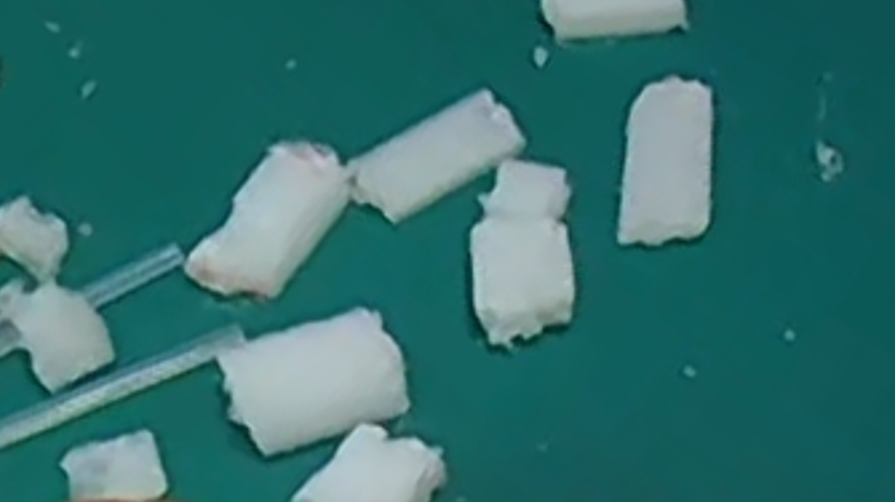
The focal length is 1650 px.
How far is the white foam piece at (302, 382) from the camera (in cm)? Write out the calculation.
Edges: (227, 409), (403, 354)
Physical span ≈ 5.5 cm
Apparent span = √((403 − 227)² + (409 − 354)²) = 184 px
Depth = focal length × physical span / apparent span = 1650 × 5.5 / 184 = 49.3 cm
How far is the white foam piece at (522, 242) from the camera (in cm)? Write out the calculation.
Edges: (516, 159), (526, 340)
Physical span ≈ 5.8 cm
Apparent span = √((526 − 516)² + (340 − 159)²) = 181 px
Depth = focal length × physical span / apparent span = 1650 × 5.8 / 181 = 52.9 cm
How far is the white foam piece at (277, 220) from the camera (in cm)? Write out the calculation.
Edges: (329, 147), (217, 294)
Physical span ≈ 6.1 cm
Apparent span = √((329 − 217)² + (294 − 147)²) = 185 px
Depth = focal length × physical span / apparent span = 1650 × 6.1 / 185 = 54.4 cm
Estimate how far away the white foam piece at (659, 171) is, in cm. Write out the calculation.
Edges: (671, 76), (663, 245)
Physical span ≈ 5.7 cm
Apparent span = √((671 − 663)² + (245 − 76)²) = 169 px
Depth = focal length × physical span / apparent span = 1650 × 5.7 / 169 = 55.7 cm
